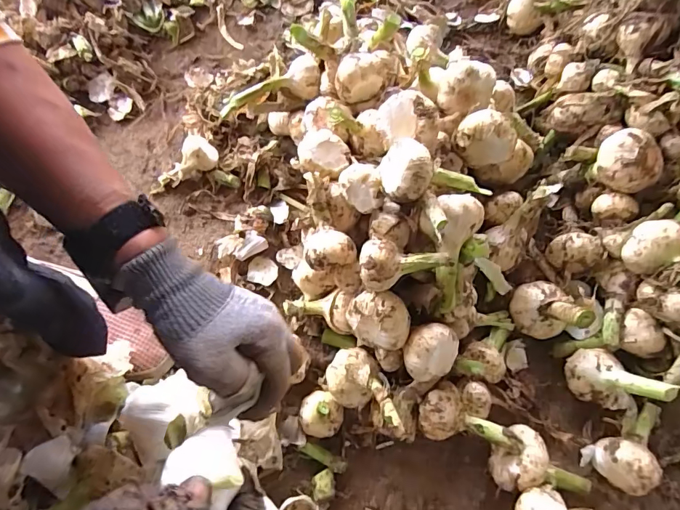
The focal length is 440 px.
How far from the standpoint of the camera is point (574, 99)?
1.591 ft

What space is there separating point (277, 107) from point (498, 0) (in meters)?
0.359

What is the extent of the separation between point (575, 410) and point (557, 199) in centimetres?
23.6

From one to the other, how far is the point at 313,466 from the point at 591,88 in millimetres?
500

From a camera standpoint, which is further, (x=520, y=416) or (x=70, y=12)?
(x=70, y=12)

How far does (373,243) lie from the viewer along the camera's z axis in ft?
1.254

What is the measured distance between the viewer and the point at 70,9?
56.3 cm

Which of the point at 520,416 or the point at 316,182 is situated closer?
the point at 316,182

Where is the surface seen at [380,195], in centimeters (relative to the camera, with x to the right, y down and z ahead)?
(3.6, -5.4, 39.4)

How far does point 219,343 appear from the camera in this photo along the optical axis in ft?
0.925

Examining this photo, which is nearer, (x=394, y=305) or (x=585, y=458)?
(x=394, y=305)

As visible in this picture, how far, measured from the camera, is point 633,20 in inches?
17.62

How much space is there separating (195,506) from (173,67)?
549mm

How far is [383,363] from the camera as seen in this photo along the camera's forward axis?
1.446 ft

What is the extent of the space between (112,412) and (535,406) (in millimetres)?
422

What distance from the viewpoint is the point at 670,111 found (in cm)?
42.7

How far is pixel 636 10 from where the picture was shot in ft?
1.461

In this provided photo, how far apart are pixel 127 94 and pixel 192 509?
0.517m

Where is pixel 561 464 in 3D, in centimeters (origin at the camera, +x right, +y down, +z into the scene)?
(22.6, 21.5, 44.7)

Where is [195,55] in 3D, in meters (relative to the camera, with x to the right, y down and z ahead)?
(-0.201, -0.276, 0.605)

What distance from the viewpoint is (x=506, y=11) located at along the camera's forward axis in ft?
1.908

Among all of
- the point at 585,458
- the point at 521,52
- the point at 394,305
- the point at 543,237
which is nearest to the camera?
the point at 394,305

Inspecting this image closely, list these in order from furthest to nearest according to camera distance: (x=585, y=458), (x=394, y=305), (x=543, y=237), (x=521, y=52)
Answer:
(x=521, y=52) → (x=543, y=237) → (x=585, y=458) → (x=394, y=305)
